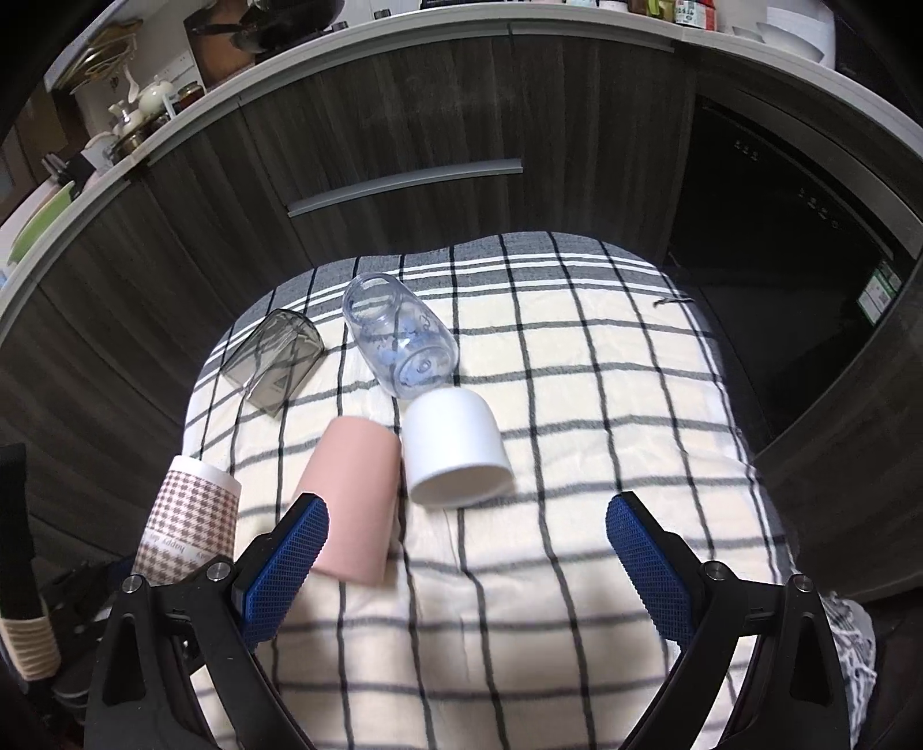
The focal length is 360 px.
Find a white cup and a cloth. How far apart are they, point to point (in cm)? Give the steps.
White cup: pixel (456, 464), depth ≈ 19.9 cm
Cloth: pixel (507, 629), depth ≈ 19.9 cm
Gap across the image ≈ 12.0 cm
Depth gap = 19.9 − 19.9 = 0.0 cm
Distance = √(gap across the image² + depth gap²) = √(12.0² + 0.0²) = 12.0 cm
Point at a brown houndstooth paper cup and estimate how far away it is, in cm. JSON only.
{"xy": [190, 527], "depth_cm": 14.0}
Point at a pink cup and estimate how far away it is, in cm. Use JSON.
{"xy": [353, 467], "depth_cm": 21.4}
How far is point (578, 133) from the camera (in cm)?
61.0
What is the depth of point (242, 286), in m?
0.935
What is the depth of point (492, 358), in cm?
32.0
